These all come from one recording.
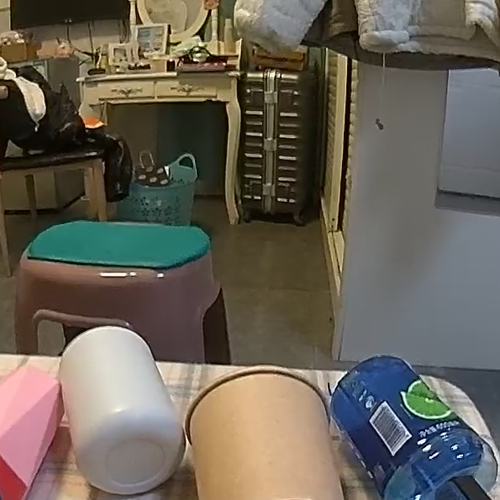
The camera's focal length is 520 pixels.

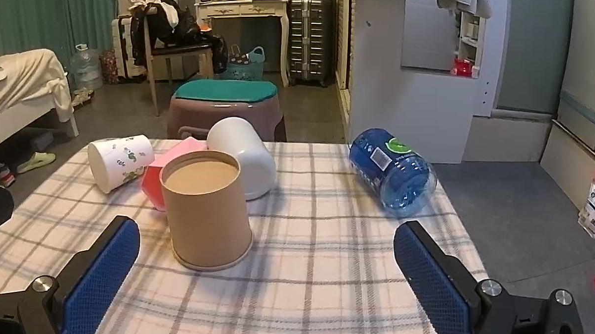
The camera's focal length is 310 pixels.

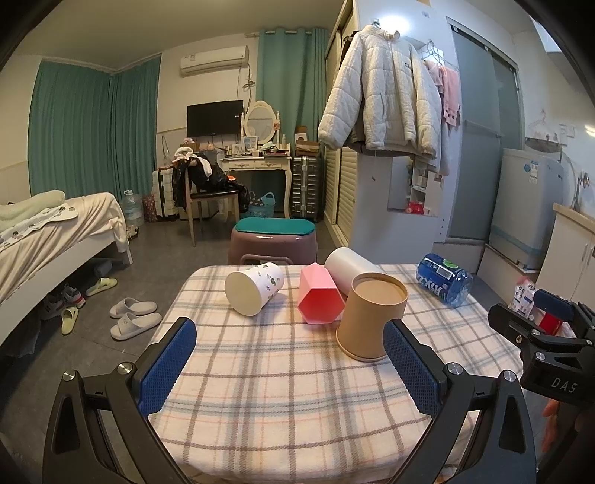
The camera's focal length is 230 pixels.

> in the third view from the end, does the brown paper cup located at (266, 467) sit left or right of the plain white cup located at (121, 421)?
Right.
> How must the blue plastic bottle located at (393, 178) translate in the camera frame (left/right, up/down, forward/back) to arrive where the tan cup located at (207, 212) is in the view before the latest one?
18.3 centimeters left; 1.7 centimeters down; 6.4 centimeters back.
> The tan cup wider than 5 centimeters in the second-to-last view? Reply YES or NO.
YES.
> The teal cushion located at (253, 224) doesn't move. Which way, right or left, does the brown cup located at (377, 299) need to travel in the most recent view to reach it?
Left.
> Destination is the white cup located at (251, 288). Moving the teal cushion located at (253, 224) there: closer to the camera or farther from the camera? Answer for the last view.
Closer.
